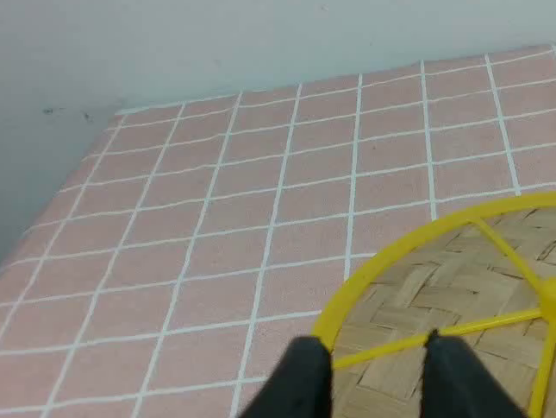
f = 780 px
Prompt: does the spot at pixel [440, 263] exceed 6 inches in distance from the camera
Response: Yes.

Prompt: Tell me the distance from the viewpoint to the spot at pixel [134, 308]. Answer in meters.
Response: Approximately 0.415 meters.

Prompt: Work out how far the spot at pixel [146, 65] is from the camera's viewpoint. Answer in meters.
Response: Approximately 0.601 meters.

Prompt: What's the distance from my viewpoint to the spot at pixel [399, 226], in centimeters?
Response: Approximately 41.1 centimeters.

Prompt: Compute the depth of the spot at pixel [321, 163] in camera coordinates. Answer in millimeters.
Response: Approximately 483 millimeters.

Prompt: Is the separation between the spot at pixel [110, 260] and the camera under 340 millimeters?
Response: No.

